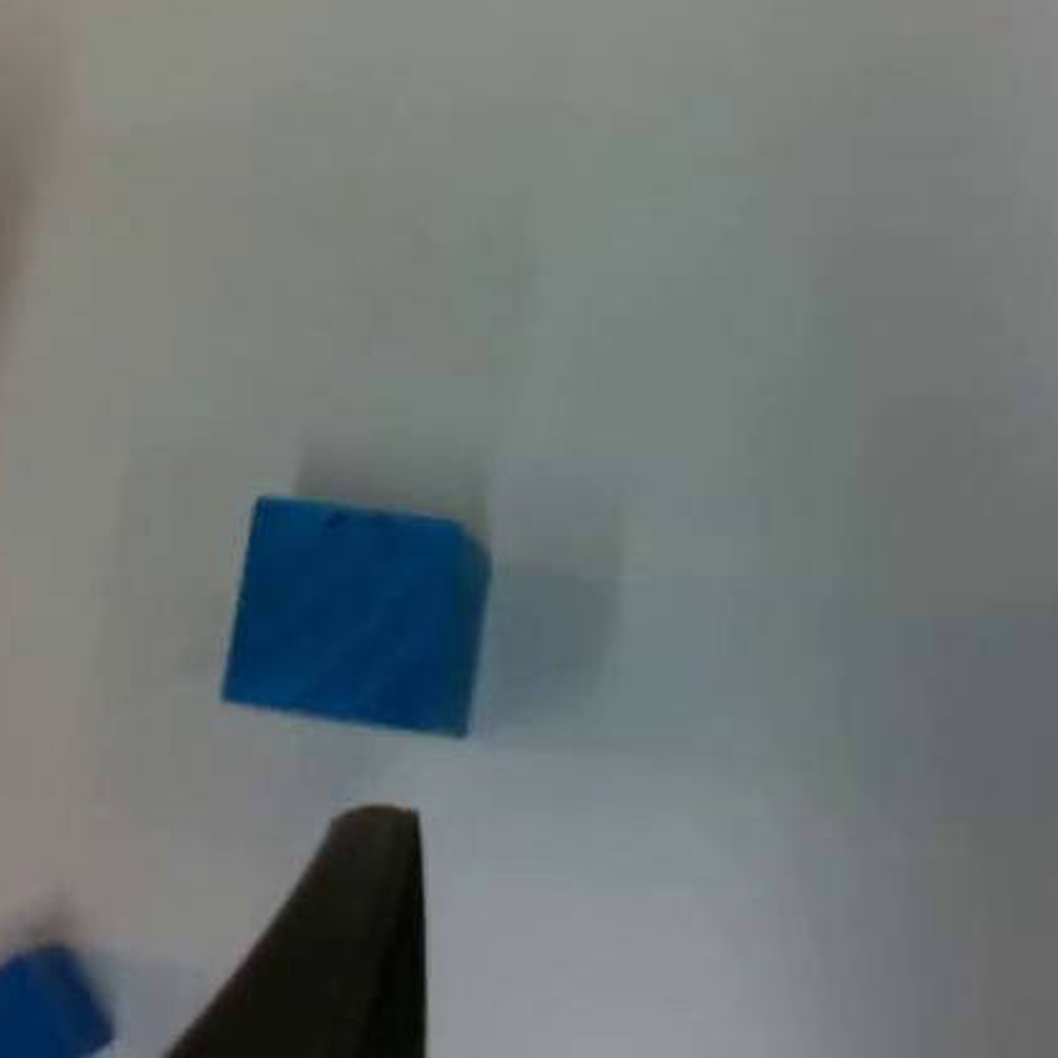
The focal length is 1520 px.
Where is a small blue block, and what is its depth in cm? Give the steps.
Pixel: (359, 607)
Opposite edges: (344, 717), (374, 511)
Apparent size = sqrt((374 - 344)**2 + (717 - 511)**2) = 208 px
True size ~ 4.7 cm
Distance = focal length * true size / apparent size = 1520 * 4.7 / 208 = 34.3 cm
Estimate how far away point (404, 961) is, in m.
0.095
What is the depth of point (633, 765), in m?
0.375
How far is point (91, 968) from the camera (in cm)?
38.4
